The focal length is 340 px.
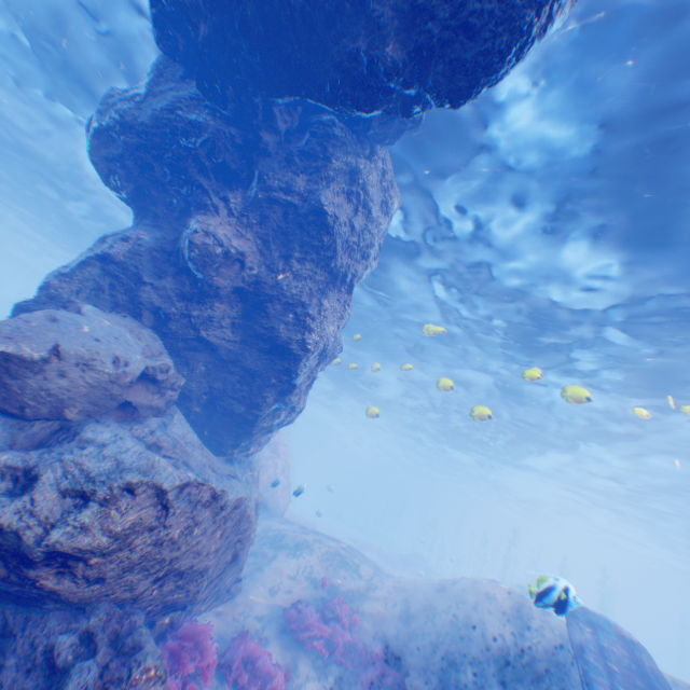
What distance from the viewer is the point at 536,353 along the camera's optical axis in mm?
15609

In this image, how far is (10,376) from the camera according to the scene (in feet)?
16.7

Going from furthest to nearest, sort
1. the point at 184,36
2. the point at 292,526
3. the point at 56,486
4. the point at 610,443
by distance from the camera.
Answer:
the point at 610,443
the point at 292,526
the point at 184,36
the point at 56,486

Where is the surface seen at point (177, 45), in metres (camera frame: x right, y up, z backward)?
(-3.20, 5.70, -6.58)

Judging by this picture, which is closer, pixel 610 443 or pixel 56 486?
pixel 56 486

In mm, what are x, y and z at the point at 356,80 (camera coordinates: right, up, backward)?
(176, 4115, -5363)

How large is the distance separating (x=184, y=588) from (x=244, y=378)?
15.3 ft

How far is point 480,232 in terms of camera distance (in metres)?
11.0

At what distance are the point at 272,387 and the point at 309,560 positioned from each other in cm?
731

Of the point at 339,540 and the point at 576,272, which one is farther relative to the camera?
the point at 339,540

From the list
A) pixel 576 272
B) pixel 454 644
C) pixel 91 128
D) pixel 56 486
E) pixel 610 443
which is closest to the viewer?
pixel 56 486

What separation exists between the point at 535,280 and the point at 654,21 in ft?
23.0

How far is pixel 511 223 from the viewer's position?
1023 cm

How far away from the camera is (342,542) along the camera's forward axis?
15.8 m

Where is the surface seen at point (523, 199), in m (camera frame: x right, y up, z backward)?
(4.88, 3.96, -9.43)

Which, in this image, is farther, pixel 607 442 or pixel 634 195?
pixel 607 442

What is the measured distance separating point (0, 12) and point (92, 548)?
1653 centimetres

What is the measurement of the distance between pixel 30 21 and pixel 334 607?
20487 millimetres

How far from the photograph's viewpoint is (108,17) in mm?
9617

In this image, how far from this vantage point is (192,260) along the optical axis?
7766mm

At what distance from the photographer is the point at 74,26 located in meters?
10.3

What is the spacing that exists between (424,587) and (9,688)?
11473 millimetres

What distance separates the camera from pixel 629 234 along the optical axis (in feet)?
29.8
